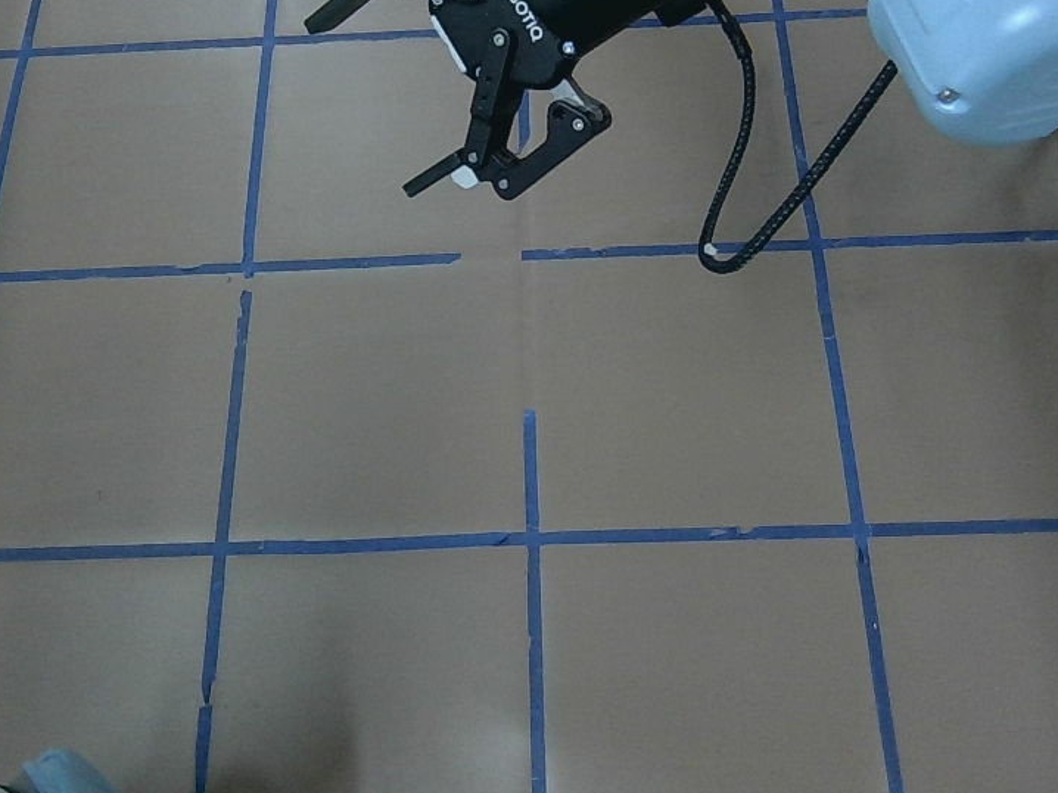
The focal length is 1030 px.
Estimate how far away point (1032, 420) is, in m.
0.803
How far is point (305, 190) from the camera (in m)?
0.922
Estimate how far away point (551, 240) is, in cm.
89.2
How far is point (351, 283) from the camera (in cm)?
87.8
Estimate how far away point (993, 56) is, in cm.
29.1
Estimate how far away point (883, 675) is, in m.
0.733
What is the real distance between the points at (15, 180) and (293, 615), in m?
0.480
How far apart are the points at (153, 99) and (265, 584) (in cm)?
47.1
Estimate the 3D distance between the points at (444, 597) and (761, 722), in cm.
24.1
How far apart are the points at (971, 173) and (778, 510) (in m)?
0.351
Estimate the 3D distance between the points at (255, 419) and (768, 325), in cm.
42.5
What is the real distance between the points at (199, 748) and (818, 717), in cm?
44.0
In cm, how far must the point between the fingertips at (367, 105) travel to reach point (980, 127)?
29.0
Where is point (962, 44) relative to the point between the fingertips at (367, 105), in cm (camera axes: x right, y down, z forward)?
19.9, 1.8, -21.6
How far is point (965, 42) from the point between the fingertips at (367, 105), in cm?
29.5
